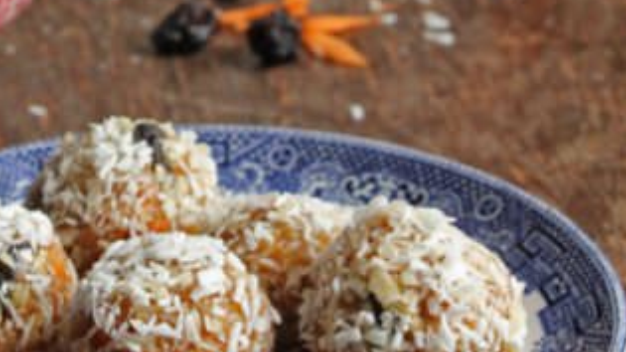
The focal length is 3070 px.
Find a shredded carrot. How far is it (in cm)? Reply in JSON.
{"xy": [332, 48], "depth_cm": 67.0}
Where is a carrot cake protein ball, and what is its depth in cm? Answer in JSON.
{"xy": [414, 319], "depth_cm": 50.0}
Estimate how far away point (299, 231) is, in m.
0.528
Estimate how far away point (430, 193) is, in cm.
56.6
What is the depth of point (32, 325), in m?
0.512
